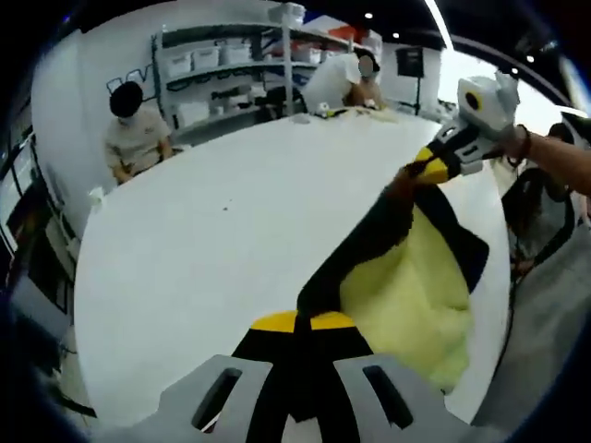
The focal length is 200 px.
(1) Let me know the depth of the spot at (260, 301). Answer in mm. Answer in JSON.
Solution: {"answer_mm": 249}
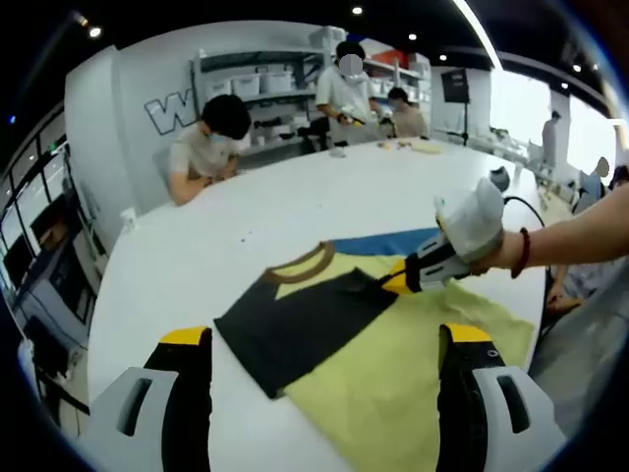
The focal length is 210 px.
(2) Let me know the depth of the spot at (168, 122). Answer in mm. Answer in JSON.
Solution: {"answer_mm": 1668}
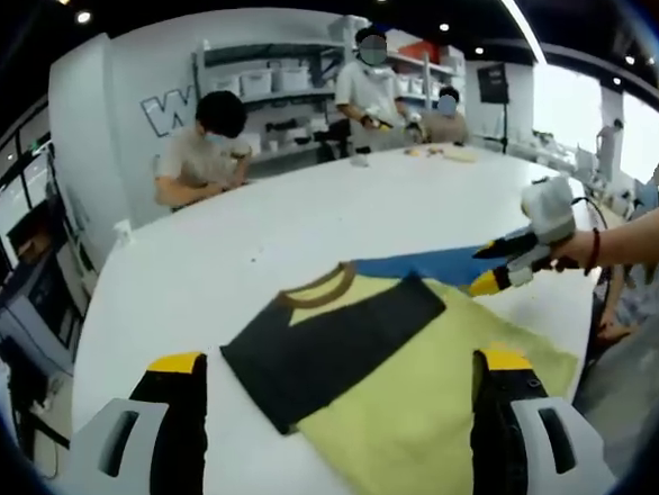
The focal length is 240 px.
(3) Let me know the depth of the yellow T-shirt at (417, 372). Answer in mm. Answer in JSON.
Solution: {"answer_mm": 244}
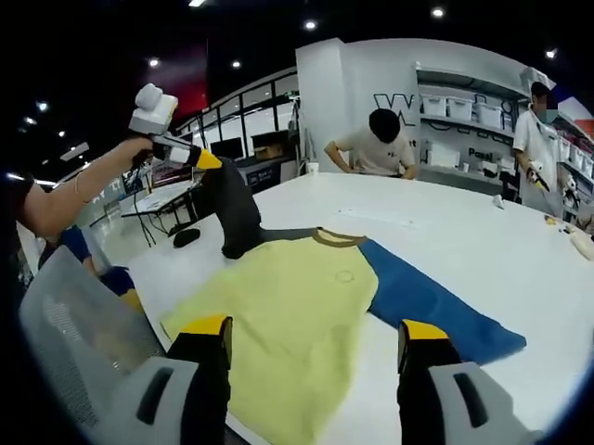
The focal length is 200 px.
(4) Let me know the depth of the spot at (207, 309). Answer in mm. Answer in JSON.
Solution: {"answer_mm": 296}
